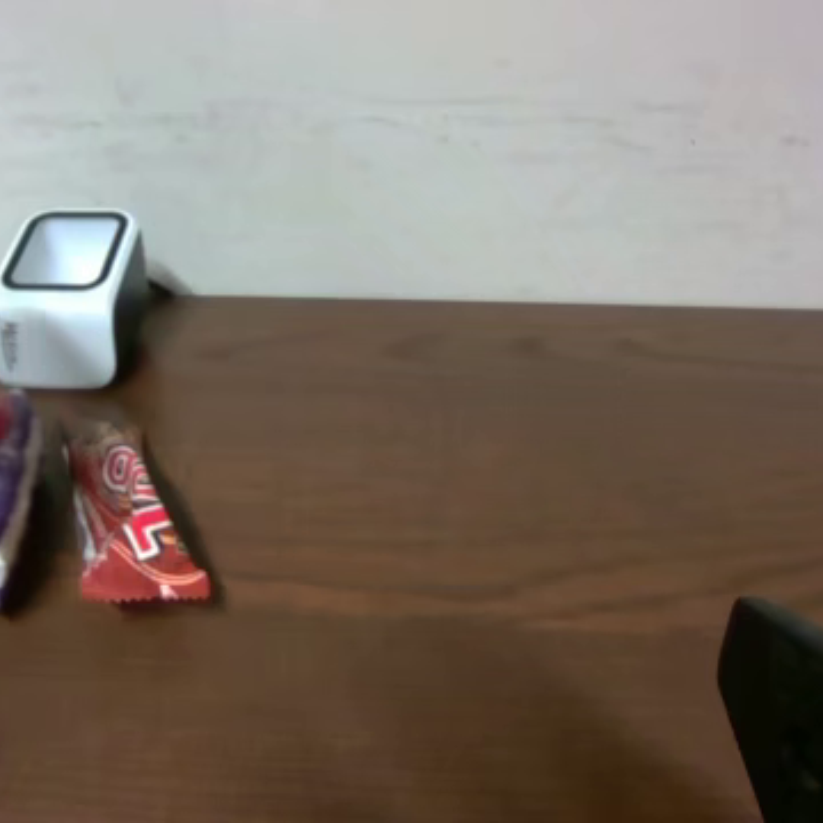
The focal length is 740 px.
Query: how far is the hand from the white barcode scanner at the finger tips
Result: Around 41.6 cm.
